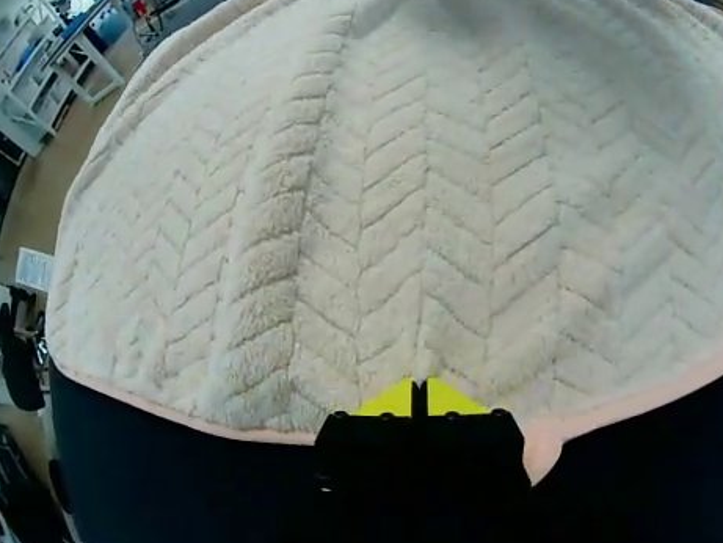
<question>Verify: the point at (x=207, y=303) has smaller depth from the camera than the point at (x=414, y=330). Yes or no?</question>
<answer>no</answer>
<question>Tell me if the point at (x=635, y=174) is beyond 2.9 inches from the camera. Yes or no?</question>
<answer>yes</answer>
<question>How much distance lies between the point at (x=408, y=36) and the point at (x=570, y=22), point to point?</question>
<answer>about 4.3 inches</answer>
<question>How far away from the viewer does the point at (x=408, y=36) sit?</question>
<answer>about 5.9 inches</answer>
